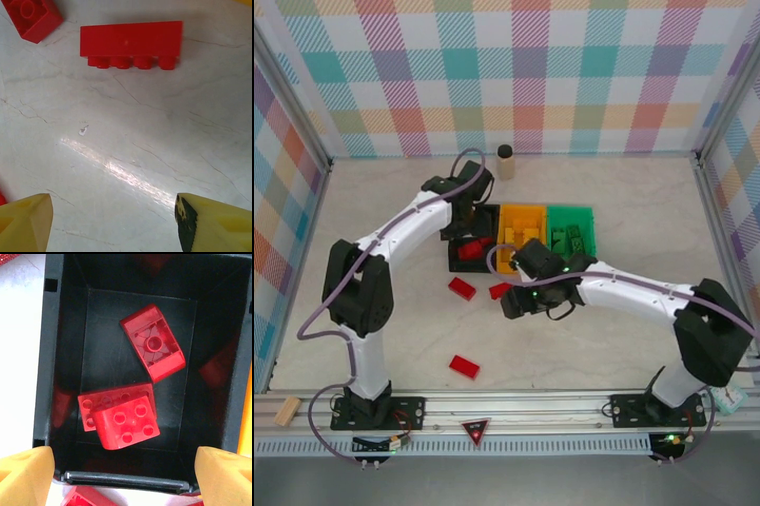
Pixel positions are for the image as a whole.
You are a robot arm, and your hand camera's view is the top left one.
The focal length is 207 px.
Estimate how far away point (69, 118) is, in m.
0.181
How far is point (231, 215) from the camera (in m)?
0.069
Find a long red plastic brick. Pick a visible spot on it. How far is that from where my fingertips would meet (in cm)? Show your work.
Where the fingertips would meet: at (112, 204), depth ~ 9.3 cm
Long red plastic brick: at (131, 39), depth ~ 12.4 cm
Ahead = object depth - fingertip depth = 12.4 - 9.3 = 3.1 cm
Right of the fingertips ~ 1.2 cm
Down from the fingertips ~ -8.8 cm
Distance = sqrt(ahead**2 + right**2 + down**2) = sqrt(3.1**2 + 1.2**2 + (-8.8)**2) = 9.4 cm
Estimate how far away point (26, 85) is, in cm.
19.2
